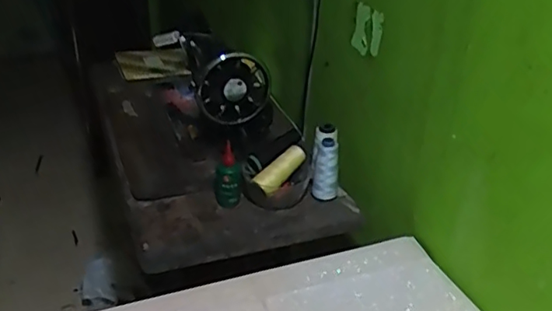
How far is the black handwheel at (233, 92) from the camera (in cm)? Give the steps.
Edges: (233, 52), (233, 125)
Physical size ≈ 13.4 cm
Apparent size = 125 − 52 = 73 px
Focal length ≈ 570 px
Distance = focal length × physical size / apparent size = 570 × 13.4 / 73 = 104.6 cm
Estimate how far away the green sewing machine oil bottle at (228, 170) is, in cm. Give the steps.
Edges: (229, 140), (227, 207)
Physical size ≈ 11.6 cm
Apparent size = √((229 − 227)² + (207 − 140)²) = 67 px
Distance = focal length × physical size / apparent size = 570 × 11.6 / 67 = 98.7 cm
